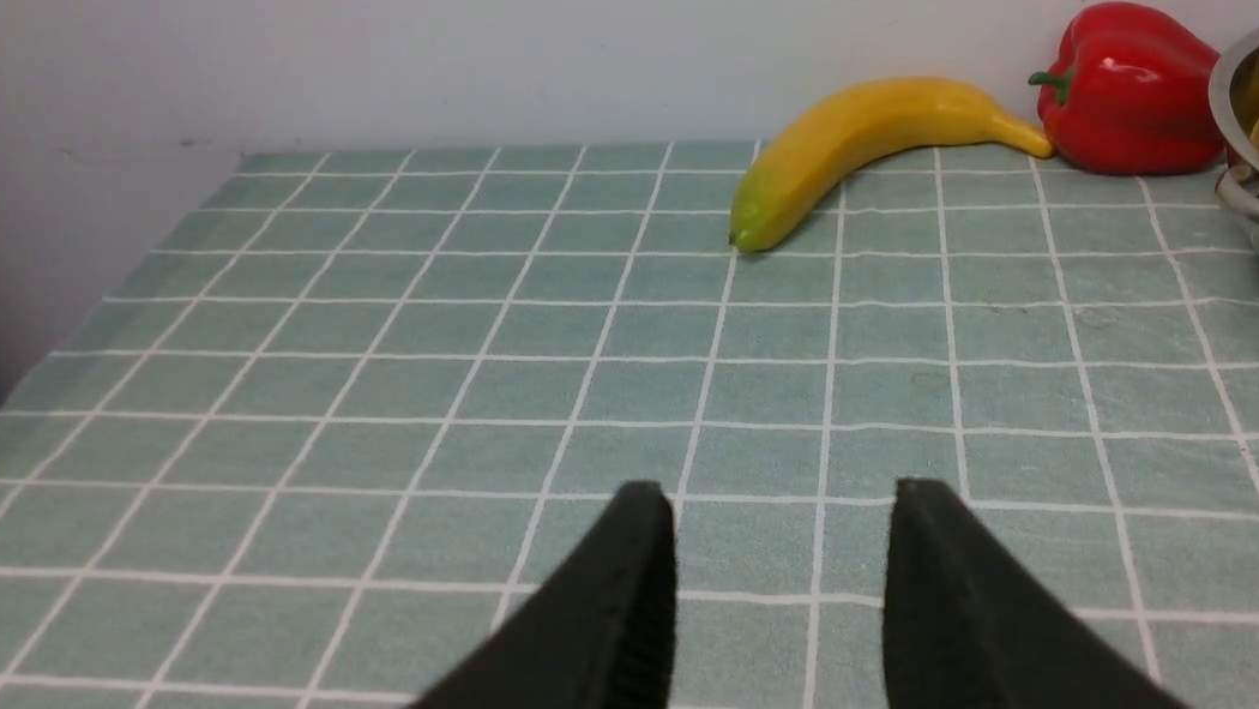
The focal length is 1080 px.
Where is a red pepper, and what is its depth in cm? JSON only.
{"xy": [1124, 110], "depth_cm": 49.4}
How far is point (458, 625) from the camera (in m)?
0.316
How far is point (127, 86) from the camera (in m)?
0.593
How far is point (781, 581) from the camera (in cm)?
32.5
